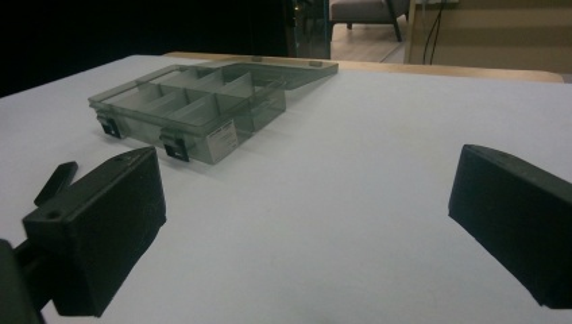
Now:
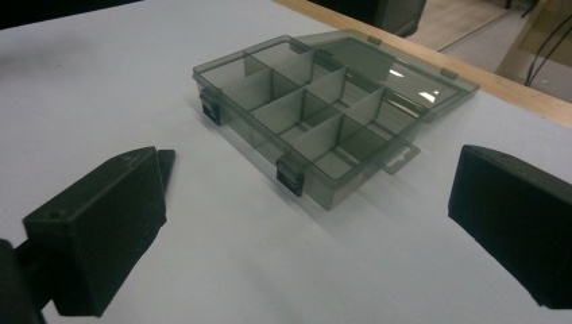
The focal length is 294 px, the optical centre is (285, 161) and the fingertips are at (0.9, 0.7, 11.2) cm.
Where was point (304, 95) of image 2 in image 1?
[185, 92]
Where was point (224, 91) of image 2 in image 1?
[114, 104]
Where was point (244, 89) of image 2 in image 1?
[135, 101]
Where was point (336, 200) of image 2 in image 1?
[215, 151]
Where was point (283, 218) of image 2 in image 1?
[174, 179]
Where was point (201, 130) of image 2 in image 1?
[104, 146]
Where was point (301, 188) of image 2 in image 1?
[187, 154]
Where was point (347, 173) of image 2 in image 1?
[211, 120]
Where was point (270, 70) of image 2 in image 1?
[157, 86]
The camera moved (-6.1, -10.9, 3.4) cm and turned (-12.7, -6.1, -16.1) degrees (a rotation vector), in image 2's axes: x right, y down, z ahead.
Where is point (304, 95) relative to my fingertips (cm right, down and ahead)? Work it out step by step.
Same point in image 1: (185, 92)
Lens distortion: small
Corrected for the turn = (185, 92) rotated by (12.7, 6.1, 16.1) degrees = (245, -1)
Disparity in y = -1 - 95 = -96 px
Pixels from centre = -1 - 161 = -162 px
Depth = (focal length * move down - pixels from centre * move ahead) / disparity = (294 * (-10.9) - (-162) * 3.4) / (-96) = (-3204.6 - (-550.8)) / (-96) = -2653.8 / (-96) = 27.6 cm
Right of the camera = (x - centre x) * depth / focal length = (304 - 285) * 27.6 / 294 = 1.8 cm
Down from the camera = (y - centre y) * depth / focal length = (95 - 161) * 27.6 / 294 = -6.2 cm
From the fingertips = (right, down, depth) - fingertips = (1.8, -6.2, 27.6) - (0.9, 0.7, 11.2) = (0.9, -6.9, 16.4) cm
Between the fingers? no
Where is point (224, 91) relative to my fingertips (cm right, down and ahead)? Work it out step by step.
Same point in image 1: (114, 104)
Lens distortion: small
Corrected for the turn = (114, 104) rotated by (12.7, 6.1, 16.1) degrees = (173, -6)
Disparity in y = -6 - 91 = -97 px
Pixels from centre = -6 - 161 = -167 px
Depth = (focal length * move down - pixels from centre * move ahead) / disparity = (294 * (-10.9) - (-167) * 3.4) / (-97) = (-3204.6 - (-567.8)) / (-97) = -2636.8 / (-97) = 27.2 cm
Right of the camera = (x - centre x) * depth / focal length = (224 - 285) * 27.2 / 294 = -5.6 cm
Down from the camera = (y - centre y) * depth / focal length = (91 - 161) * 27.2 / 294 = -6.5 cm
From the fingertips = (right, down, depth) - fingertips = (-5.6, -6.5, 27.2) - (0.9, 0.7, 11.2) = (-6.5, -7.2, 16.0) cm
Between the fingers? no
